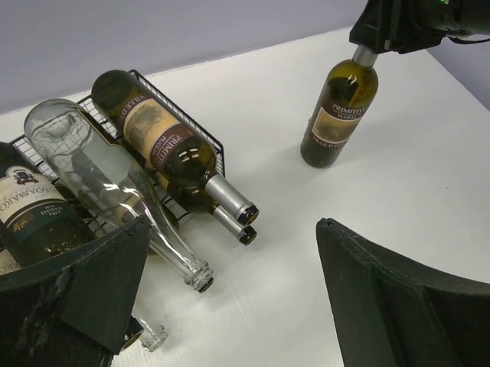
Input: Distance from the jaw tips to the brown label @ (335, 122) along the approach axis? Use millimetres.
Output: Approximately 285 millimetres
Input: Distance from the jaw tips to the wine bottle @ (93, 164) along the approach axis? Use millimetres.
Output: Approximately 165 millimetres
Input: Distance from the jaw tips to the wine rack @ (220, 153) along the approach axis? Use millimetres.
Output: Approximately 228 millimetres
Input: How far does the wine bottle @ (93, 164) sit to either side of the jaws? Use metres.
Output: 0.176 metres to the left
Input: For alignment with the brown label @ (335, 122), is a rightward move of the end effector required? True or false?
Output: True
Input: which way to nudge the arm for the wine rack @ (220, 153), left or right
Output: Left
